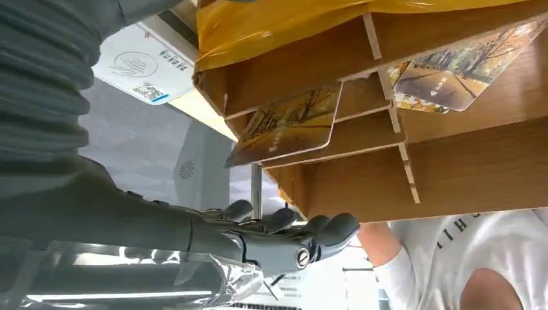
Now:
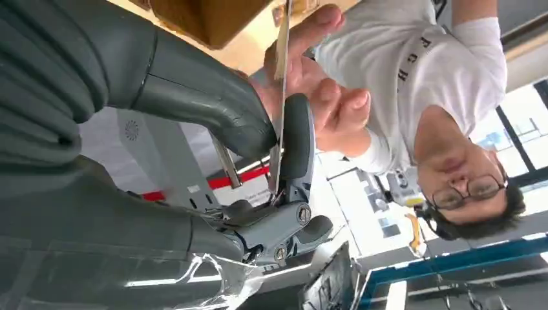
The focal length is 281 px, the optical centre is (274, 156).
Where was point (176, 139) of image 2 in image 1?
[221, 189]
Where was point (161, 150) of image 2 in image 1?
[204, 196]
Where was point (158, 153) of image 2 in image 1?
[201, 198]
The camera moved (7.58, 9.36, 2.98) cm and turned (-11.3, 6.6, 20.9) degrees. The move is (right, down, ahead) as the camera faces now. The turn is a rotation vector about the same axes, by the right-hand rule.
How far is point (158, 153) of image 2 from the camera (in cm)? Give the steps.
Match in image 1: (201, 198)
Lens distortion: small
Corrected for the turn = (201, 198) rotated by (11.3, -6.6, -20.9) degrees = (178, 173)
Disparity in x = 178 - 158 = 20 px
Pixels from centre = 178 - 274 = -96 px
Depth = (focal length * move right - pixels from centre * move ahead) / disparity = (281 * 7.58 - (-96) * 2.98) / 20 = (2129.98 - (-286.08)) / 20 = 2416.06 / 20 = 120.8 cm
